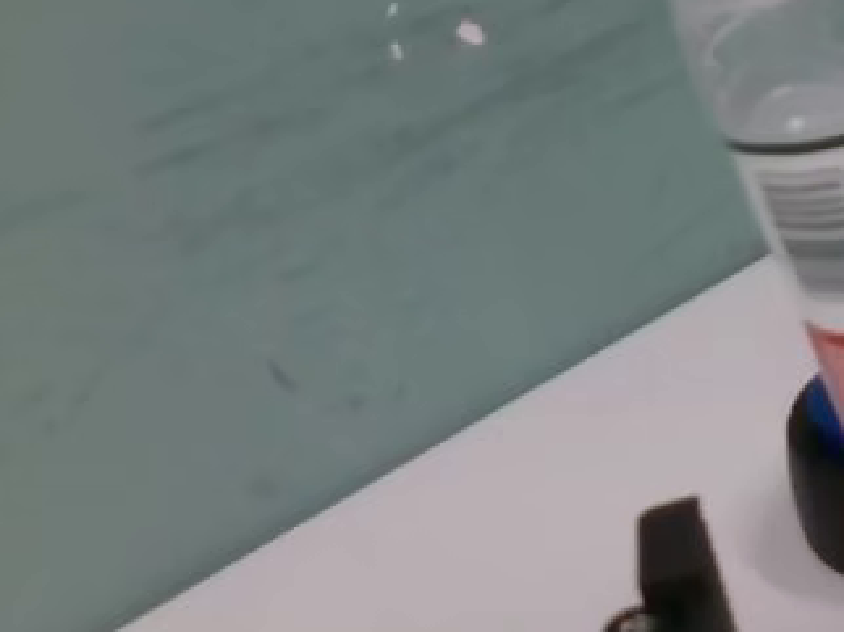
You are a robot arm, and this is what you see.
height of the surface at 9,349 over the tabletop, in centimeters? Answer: about 9.6 centimeters
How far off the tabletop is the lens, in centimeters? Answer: about 20.7 centimeters
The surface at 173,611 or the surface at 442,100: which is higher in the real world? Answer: the surface at 442,100
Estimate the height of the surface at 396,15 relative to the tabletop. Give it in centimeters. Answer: about 14.1 centimeters
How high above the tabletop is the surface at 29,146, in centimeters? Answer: about 15.0 centimeters
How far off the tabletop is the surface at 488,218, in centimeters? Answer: about 6.3 centimeters
